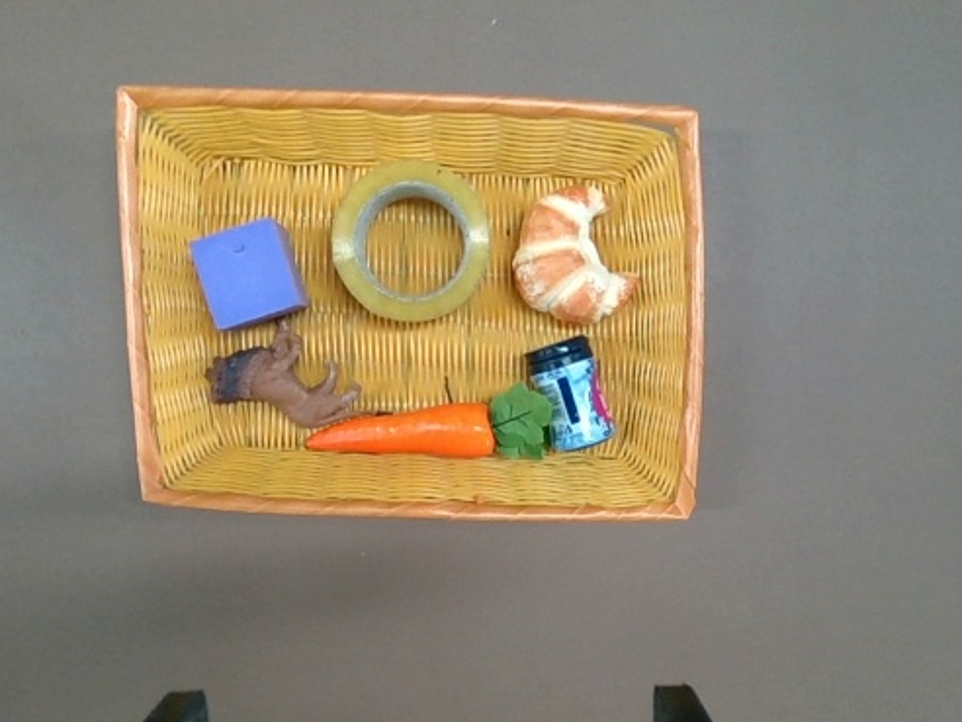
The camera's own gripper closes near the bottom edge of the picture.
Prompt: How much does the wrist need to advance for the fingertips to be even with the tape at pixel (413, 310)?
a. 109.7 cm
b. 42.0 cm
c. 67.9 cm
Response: b. 42.0 cm

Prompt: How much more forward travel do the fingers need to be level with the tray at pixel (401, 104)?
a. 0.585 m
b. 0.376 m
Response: b. 0.376 m

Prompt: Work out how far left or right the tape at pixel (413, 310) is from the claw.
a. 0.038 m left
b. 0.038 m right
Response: a. 0.038 m left

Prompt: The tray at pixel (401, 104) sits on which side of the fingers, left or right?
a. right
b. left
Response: b. left

